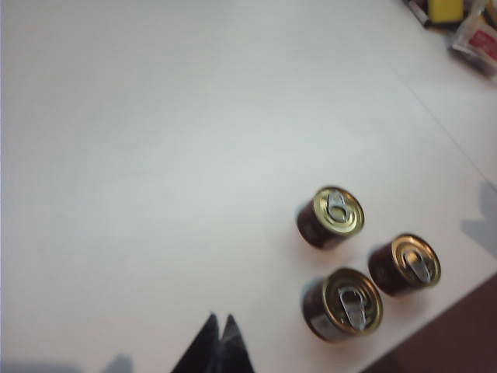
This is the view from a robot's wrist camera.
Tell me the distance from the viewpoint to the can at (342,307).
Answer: Maybe 27.6 cm.
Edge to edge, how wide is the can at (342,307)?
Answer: 6.3 cm wide.
